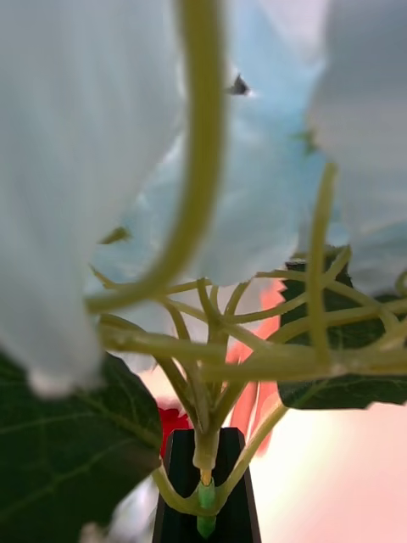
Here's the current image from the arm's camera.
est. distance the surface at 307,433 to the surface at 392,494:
9.4 centimeters
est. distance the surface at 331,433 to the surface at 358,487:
5.6 centimeters
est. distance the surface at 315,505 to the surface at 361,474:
5.8 centimeters
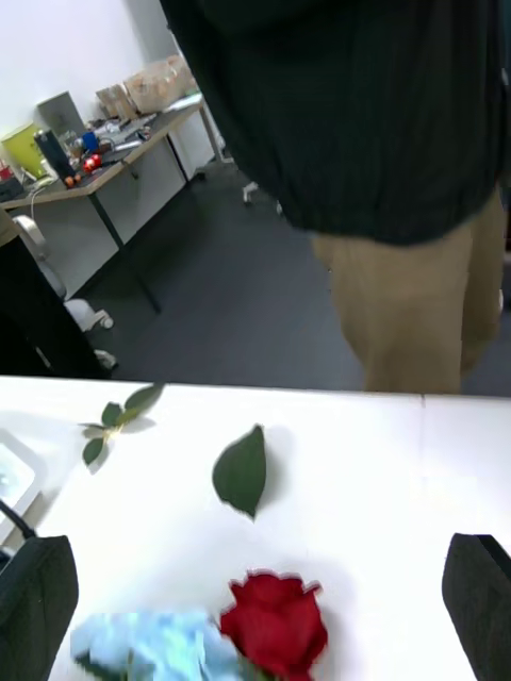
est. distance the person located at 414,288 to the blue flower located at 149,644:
45.4 centimeters
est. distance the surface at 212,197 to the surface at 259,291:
145.1 centimeters
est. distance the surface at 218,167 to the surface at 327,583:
360.1 centimeters
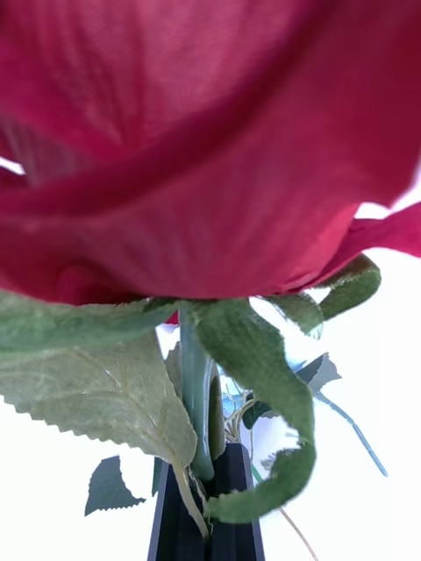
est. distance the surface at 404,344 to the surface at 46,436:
38.6 centimeters
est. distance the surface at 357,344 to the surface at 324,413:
8.8 centimeters
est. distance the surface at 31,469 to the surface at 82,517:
5.3 centimeters
